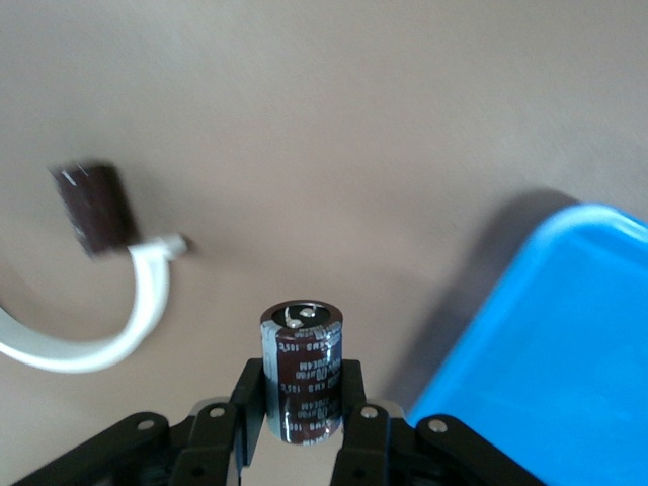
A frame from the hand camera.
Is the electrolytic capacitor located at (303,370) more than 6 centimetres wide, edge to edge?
No.
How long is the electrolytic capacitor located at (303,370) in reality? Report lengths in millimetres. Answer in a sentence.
The real-world length of the electrolytic capacitor located at (303,370) comes to approximately 54 millimetres.
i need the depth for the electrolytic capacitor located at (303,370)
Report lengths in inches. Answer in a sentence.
From the viewpoint of this photo, the electrolytic capacitor located at (303,370) is 5.4 inches away.
